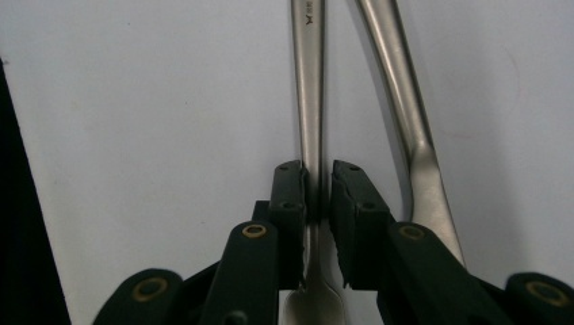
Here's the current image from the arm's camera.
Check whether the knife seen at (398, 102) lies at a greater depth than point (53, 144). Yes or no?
No
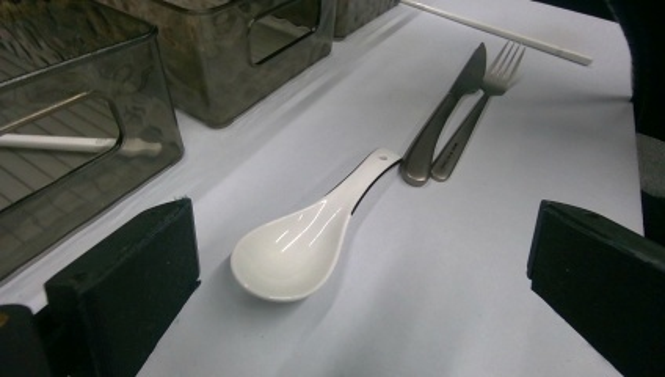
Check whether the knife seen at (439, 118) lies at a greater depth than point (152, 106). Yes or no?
Yes
